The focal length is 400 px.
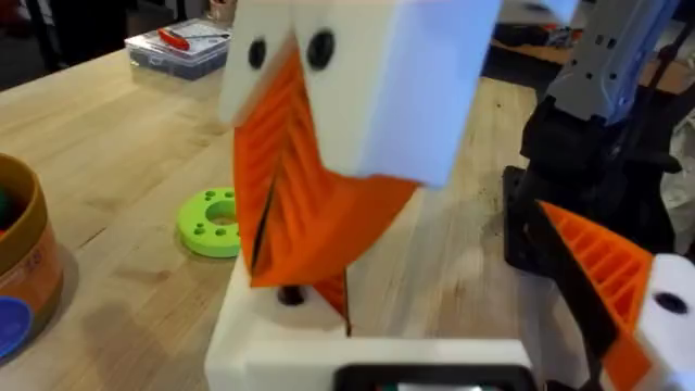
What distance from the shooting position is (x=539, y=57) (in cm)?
181.2

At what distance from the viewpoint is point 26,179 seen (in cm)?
28.3

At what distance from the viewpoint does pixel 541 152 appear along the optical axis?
406 millimetres

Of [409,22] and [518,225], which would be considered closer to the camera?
[409,22]

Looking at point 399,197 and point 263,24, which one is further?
point 263,24

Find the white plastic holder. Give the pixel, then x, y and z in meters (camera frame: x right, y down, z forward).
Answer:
(369, 348), at (0.007, 0.040, 0.106)

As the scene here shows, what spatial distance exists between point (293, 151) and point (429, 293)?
0.28 m

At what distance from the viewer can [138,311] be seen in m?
0.31

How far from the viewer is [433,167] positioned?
111 mm

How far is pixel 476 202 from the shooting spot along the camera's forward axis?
0.49 metres

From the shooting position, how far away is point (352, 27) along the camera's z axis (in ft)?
0.32

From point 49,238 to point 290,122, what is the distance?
24.1 cm

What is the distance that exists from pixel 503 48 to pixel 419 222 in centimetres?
175.8

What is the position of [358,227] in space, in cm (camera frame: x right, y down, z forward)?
(0.5, 0.9, 12.4)

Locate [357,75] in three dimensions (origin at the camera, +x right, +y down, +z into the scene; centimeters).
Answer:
(0.3, -3.1, 9.9)

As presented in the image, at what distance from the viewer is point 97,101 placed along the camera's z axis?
1.859 ft

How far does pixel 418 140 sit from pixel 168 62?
671 millimetres

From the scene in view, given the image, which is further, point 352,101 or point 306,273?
point 306,273
